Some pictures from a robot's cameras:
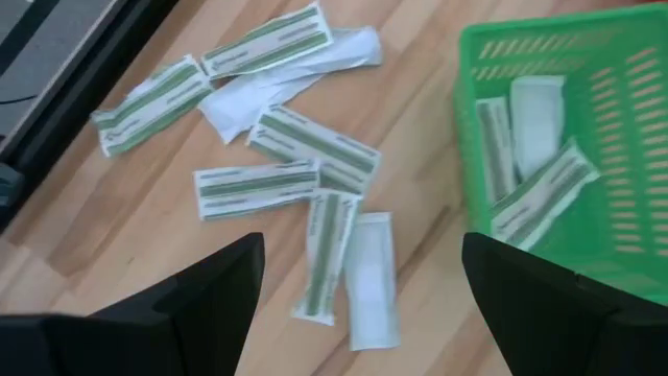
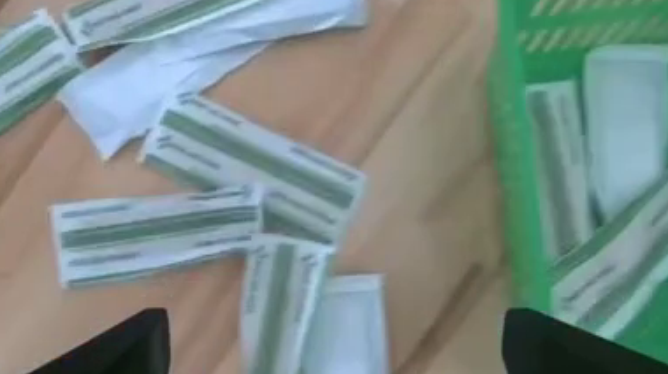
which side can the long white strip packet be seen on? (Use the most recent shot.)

left

